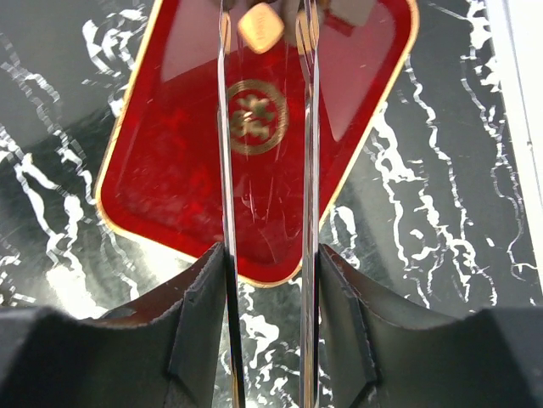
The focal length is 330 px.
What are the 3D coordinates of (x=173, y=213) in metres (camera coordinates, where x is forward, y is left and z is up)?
(0.272, 0.083, -0.005)

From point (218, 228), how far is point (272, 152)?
77mm

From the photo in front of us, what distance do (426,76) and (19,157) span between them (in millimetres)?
321

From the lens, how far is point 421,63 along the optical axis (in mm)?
252

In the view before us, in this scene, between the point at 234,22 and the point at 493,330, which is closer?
the point at 493,330

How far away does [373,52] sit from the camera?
9.67 inches

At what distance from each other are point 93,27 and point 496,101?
0.31m

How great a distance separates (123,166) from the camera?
0.26 m

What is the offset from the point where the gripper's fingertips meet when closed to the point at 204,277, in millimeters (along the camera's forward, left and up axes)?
(-46, 20, -2)

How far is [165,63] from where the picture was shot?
0.790 ft

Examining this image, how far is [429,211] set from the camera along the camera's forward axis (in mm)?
284

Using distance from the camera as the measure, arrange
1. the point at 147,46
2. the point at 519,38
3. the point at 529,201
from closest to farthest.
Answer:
the point at 147,46 < the point at 519,38 < the point at 529,201

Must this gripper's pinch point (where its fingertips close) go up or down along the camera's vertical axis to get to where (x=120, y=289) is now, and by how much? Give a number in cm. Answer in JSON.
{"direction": "down", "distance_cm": 5.2}

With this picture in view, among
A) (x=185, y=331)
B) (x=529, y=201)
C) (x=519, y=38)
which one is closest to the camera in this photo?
(x=185, y=331)

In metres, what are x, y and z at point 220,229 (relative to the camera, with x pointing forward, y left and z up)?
(0.277, 0.046, -0.019)

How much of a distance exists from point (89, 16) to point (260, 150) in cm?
15.3

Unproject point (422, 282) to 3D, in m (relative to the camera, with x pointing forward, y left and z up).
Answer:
(0.302, -0.134, -0.068)

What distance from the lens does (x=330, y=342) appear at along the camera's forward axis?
110mm

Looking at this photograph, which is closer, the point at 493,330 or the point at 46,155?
the point at 493,330

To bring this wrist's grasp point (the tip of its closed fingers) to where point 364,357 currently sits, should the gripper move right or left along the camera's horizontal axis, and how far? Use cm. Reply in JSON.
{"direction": "right", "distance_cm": 2.1}

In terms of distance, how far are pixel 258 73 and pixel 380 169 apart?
4.83 inches

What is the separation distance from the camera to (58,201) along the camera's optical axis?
26.6 cm

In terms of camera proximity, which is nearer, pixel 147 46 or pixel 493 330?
pixel 493 330

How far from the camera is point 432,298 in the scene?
307 millimetres

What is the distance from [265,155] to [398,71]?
0.11m

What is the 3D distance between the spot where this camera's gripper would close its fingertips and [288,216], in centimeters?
12.9

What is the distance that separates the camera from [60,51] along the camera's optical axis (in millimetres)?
237
